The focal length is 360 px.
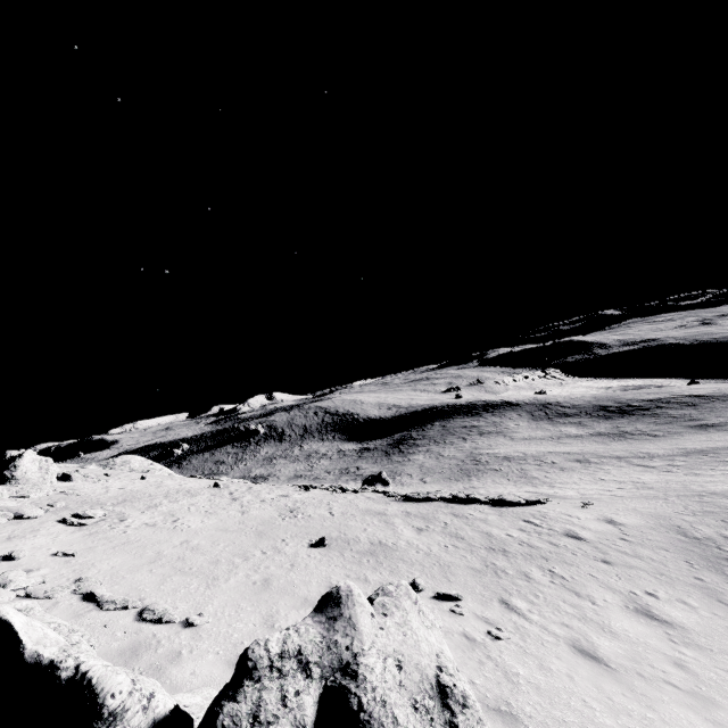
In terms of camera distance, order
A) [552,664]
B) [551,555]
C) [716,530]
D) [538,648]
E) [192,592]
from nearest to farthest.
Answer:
[552,664] → [538,648] → [192,592] → [551,555] → [716,530]

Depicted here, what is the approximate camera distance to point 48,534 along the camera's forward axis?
13695 millimetres

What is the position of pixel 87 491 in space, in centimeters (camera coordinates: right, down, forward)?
(-1739, 804, 2286)

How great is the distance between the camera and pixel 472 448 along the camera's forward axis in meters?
55.4

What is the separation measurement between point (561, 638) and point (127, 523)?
55.2 ft

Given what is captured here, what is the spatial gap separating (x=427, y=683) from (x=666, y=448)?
48570 millimetres

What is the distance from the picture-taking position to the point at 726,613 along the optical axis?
10.1m

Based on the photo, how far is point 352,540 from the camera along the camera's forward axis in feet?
49.6

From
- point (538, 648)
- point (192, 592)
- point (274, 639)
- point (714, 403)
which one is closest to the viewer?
point (274, 639)

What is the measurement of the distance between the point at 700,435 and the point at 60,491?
63365 mm

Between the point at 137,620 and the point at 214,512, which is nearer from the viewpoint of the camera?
the point at 137,620

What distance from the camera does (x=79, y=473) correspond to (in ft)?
87.7

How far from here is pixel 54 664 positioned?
3660mm

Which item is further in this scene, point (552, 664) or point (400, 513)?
point (400, 513)

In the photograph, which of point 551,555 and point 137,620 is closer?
point 137,620

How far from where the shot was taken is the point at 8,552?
1112 centimetres

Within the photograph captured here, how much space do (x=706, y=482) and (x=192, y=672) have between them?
31.7m

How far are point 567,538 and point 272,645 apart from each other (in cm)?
1507

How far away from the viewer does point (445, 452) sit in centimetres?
5662

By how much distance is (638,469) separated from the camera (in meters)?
32.8

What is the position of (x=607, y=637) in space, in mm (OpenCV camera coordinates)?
(6033, 6764, 9000)

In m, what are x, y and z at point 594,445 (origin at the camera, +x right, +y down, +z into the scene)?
(30.79, 10.87, 48.66)

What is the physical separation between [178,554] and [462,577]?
9736 millimetres
